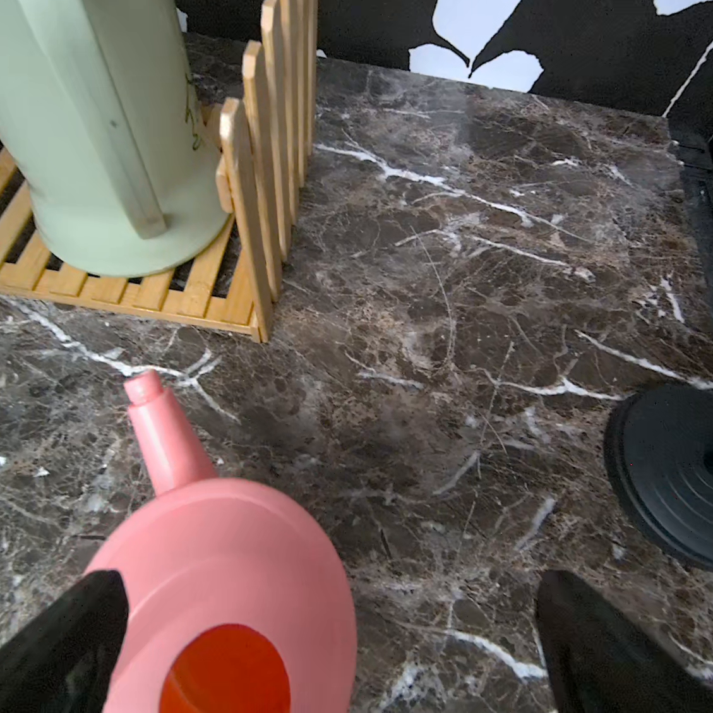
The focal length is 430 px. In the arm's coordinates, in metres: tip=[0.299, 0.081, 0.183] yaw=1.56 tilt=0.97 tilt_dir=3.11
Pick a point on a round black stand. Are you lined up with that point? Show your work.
Round black stand: pixel (689, 473)
Going straight down, the gripper lands at: (322, 591)
Gap right in the image ≈ 0.235 m
Gap up in the image ≈ 0.064 m
Image right, in the arm's axes = (cos(yaw), sin(yaw)) = (cos(1.56), sin(1.56)) = (0.011, 1.000)
Image up, in the arm's axes = (-sin(yaw), cos(yaw)) = (-1.000, 0.011)
Move = gap right * image right + gap up * image up = 0.235 * (0.011, 1.000) + 0.064 * (-1.000, 0.011) = (-0.061, 0.236) m
Goal = tip + move = (0.299, 0.081) + (-0.061, 0.236) = (0.238, 0.317) m
Length of the move = sqrt((-0.061)^2 + 0.236^2) = 0.244 m
Lined up (within 0.02 m)? 0.244 >= 0.02, so no
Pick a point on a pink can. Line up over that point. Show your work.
Pink can: pixel (224, 579)
Going straight down, the gripper lands at: (322, 591)
Gap right in the image ≈ -0.033 m
Gap up in the image ≈ 0.004 m
Image right, in the arm's axes = (cos(yaw), sin(yaw)) = (cos(1.56), sin(1.56)) = (0.011, 1.000)
Image up, in the arm's axes = (-sin(yaw), cos(yaw)) = (-1.000, 0.011)
Move = gap right * image right + gap up * image up = -0.033 * (0.011, 1.000) + 0.004 * (-1.000, 0.011) = (-0.004, -0.033) m
Goal = tip + move = (0.299, 0.081) + (-0.004, -0.033) = (0.295, 0.048) m
Length of the move = sqrt((-0.004)^2 + (-0.033)^2) = 0.033 m
Lined up to begin with (within 0.02 m)? 0.033 >= 0.02, so no
